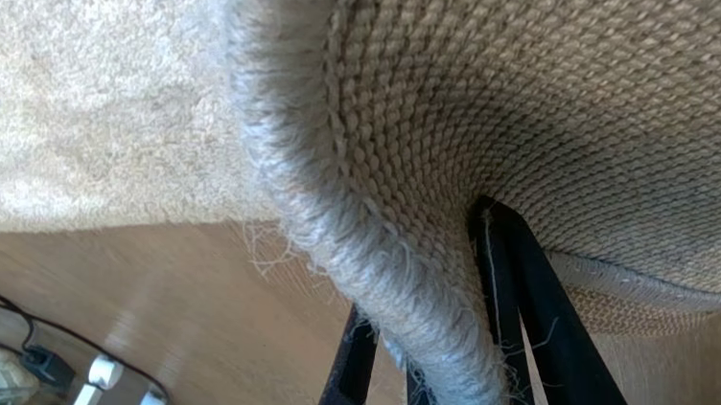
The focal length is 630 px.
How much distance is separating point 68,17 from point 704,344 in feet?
1.394

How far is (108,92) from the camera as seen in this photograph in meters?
0.360

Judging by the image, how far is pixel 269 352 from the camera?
70.3 cm

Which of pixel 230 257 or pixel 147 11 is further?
pixel 230 257

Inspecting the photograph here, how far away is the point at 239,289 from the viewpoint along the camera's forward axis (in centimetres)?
57.3

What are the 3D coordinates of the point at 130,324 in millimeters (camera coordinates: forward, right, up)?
(779, -283, -153)

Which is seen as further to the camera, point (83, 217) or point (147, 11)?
point (83, 217)

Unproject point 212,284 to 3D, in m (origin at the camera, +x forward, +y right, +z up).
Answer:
(0.585, -0.137, -0.078)

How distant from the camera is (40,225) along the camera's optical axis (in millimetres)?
568

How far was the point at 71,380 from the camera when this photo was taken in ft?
3.734

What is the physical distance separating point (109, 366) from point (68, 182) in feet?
1.853

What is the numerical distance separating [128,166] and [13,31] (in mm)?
110

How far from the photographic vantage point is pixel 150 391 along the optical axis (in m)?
1.104

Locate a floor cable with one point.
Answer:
[89,343]

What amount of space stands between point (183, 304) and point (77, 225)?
156mm

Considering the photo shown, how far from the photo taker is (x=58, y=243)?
0.623 meters

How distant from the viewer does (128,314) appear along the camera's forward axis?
74.6 centimetres

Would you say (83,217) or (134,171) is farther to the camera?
(83,217)
